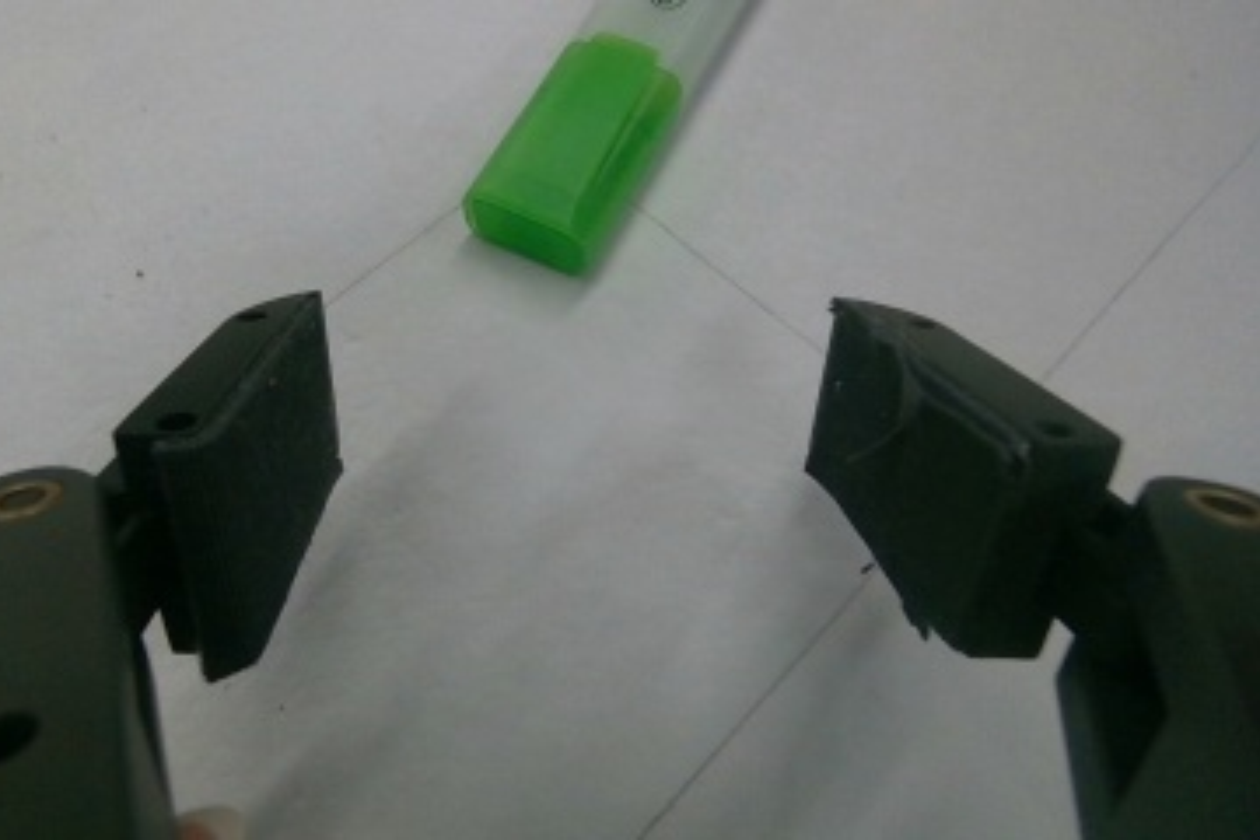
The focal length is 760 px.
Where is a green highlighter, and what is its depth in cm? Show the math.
Pixel: (554, 190)
Opposite edges: (548, 81), (660, 146)
Size in the image = √((660 − 548)² + (146 − 81)²) = 129 px
Physical size ≈ 2.3 cm
Depth = focal length × physical size ÷ size in the image = 760 × 2.3 ÷ 129 = 13.6 cm
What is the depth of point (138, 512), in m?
0.07
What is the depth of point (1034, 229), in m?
0.13
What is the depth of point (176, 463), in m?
0.07
